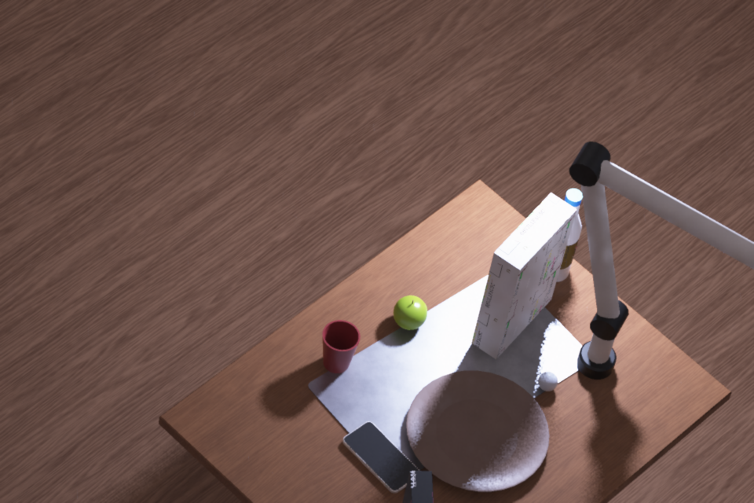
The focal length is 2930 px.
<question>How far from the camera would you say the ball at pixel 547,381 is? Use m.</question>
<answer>5.37</answer>
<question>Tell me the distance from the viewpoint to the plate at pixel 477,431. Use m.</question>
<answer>5.32</answer>
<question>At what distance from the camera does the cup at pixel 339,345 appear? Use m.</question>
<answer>5.37</answer>
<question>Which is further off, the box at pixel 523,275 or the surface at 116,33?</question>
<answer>surface at 116,33</answer>
